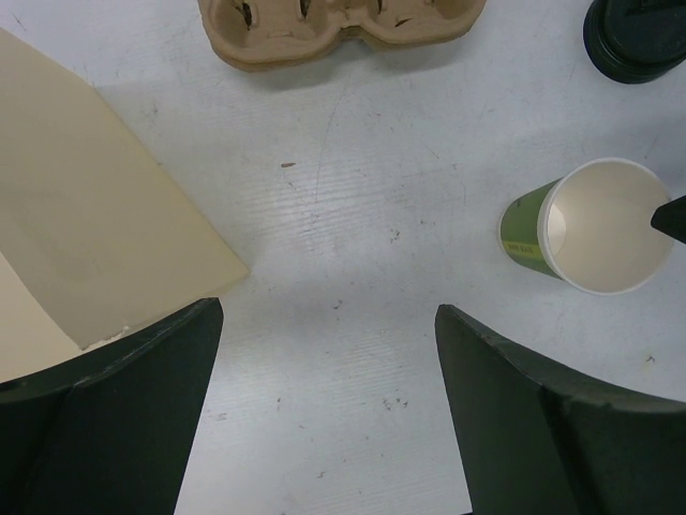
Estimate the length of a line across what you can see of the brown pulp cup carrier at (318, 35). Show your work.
Real span: about 18.8 cm
Edges: (208, 35), (462, 35)
Apparent span = 462 - 208 = 254 px
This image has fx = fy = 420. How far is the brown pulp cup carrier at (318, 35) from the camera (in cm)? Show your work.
Depth = focal length * real span / apparent span = 420 * 18.8 / 254 = 31.1 cm
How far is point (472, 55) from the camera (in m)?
0.368
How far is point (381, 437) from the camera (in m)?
0.382
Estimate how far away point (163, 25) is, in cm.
36.1
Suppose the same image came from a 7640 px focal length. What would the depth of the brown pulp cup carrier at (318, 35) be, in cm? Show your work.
Depth = focal length * real span / apparent span = 7640 * 18.8 / 254 = 565.5 cm
